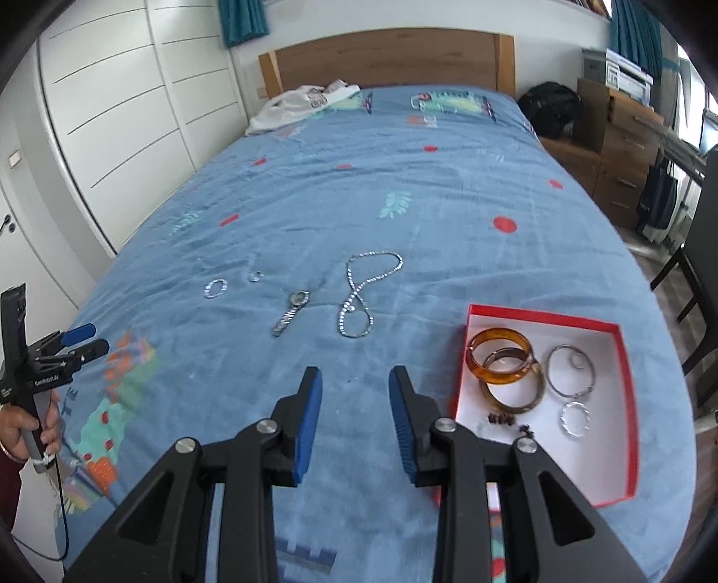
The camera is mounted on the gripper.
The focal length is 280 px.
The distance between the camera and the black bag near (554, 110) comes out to 873 mm.
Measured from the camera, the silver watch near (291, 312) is 351 mm away.
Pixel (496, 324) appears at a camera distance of 282 mm.
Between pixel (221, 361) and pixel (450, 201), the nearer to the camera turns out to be pixel (221, 361).
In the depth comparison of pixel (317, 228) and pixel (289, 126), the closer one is pixel (317, 228).
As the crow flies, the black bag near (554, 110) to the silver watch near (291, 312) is 1593 mm.
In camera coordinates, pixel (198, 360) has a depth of 324 mm.
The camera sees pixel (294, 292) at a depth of 372 mm.
